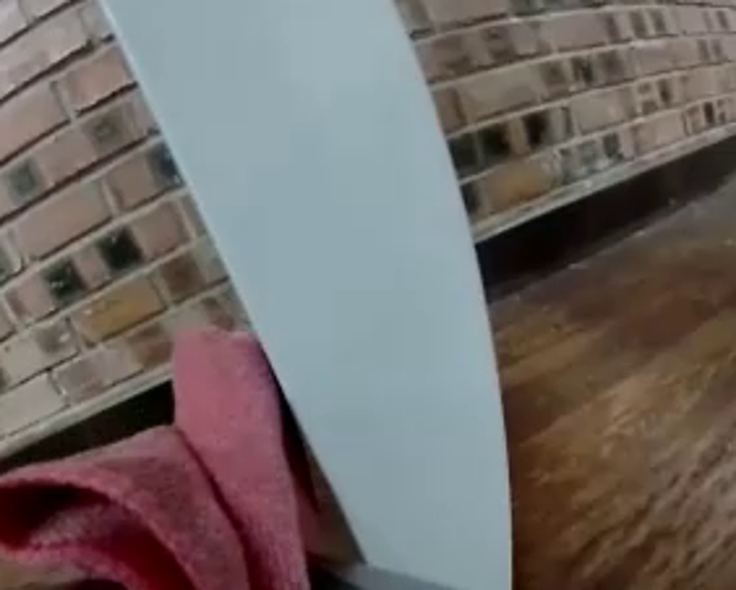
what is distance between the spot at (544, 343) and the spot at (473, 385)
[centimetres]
roughly 37cm

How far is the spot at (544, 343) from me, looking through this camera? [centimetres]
Looks like 44cm.

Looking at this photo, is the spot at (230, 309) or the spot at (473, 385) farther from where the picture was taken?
The spot at (230, 309) is deeper.

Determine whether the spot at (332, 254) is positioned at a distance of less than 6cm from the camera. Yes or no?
no

